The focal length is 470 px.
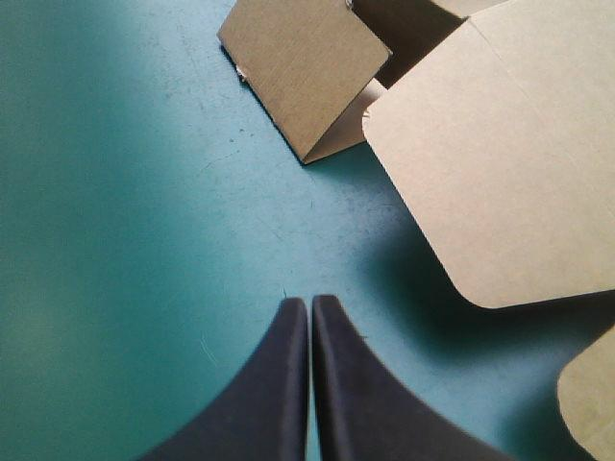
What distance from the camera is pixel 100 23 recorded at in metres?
0.472

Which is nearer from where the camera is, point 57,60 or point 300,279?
point 300,279

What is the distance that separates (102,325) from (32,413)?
0.055m

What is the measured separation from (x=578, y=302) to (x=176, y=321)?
0.241 m

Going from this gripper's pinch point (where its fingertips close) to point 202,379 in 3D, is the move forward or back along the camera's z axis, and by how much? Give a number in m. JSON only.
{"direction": "forward", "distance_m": 0.144}

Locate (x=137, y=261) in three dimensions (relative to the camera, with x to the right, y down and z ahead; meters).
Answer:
(-0.107, 0.036, 0.309)

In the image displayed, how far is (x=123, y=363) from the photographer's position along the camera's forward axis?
0.886ft

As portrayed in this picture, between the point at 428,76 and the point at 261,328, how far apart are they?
18.1 centimetres

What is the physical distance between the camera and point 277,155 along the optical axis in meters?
0.364

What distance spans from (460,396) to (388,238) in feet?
0.340

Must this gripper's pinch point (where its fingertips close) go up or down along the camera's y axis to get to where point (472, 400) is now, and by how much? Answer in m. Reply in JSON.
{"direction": "down", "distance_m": 0.072}

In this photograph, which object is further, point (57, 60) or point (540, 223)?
point (57, 60)

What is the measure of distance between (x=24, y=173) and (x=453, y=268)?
31.1 cm

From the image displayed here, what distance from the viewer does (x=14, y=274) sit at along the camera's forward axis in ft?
1.004

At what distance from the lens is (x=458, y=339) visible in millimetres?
275

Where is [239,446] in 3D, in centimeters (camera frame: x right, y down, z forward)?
(-0.8, 3.0, 6.1)

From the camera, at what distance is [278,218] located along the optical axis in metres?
0.328

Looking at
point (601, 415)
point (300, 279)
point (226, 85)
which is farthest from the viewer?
point (226, 85)

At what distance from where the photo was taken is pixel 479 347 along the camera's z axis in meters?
0.272

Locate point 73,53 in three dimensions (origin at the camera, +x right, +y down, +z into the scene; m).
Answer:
(-0.213, -0.142, 0.444)

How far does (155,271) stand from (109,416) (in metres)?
0.087

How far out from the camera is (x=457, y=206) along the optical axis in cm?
25.6

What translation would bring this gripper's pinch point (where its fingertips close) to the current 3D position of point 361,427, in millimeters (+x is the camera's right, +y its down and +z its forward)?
(6, -2, -55)

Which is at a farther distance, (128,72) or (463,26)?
(128,72)

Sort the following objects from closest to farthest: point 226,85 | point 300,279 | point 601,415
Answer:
point 601,415
point 300,279
point 226,85

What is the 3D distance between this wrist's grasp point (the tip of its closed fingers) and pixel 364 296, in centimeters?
17.7

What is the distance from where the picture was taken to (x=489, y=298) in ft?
0.783
